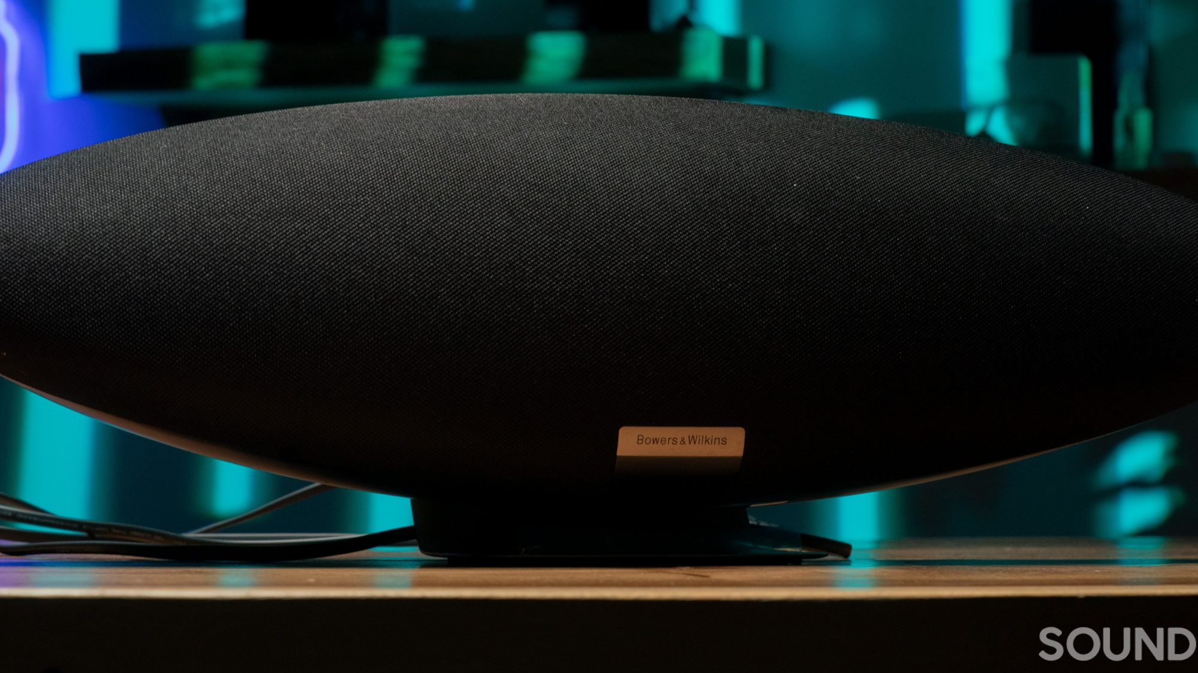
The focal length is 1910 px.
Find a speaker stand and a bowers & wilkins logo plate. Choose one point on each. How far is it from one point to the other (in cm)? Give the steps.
Speaker stand: pixel (606, 536), depth ≈ 82.6 cm
Bowers & wilkins logo plate: pixel (679, 450), depth ≈ 79.8 cm
Gap across the image ≈ 5.0 cm
Depth gap = 82.6 - 79.8 = 2.8 cm
Distance = √(gap across the image² + depth gap²) = √(5.0² + 2.8²) = 5.7 cm
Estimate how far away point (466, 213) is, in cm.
78.0
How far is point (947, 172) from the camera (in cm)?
83.0
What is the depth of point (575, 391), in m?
0.775
